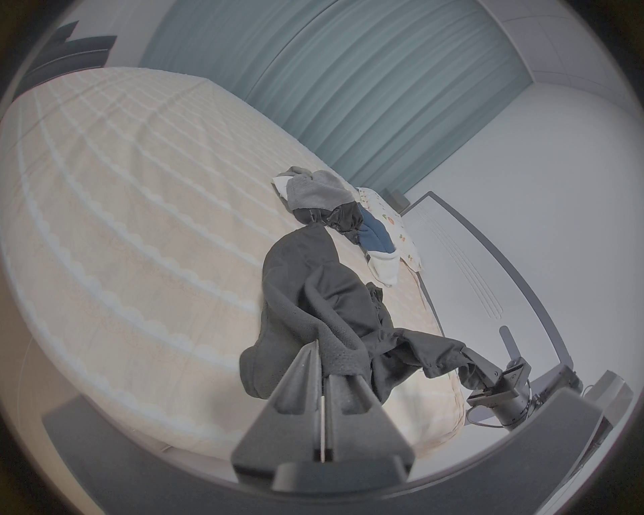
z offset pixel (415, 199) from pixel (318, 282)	112.2 cm
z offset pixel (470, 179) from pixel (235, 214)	67.5 cm
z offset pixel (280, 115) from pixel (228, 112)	61.3 cm
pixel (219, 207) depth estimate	27.4 cm
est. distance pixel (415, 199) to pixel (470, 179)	51.4 cm
